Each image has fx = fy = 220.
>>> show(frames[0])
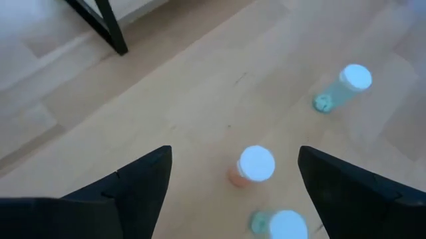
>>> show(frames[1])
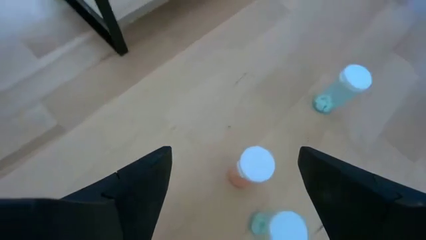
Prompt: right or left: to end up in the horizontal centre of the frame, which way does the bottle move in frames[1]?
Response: left

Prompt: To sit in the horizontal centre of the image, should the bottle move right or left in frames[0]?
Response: left

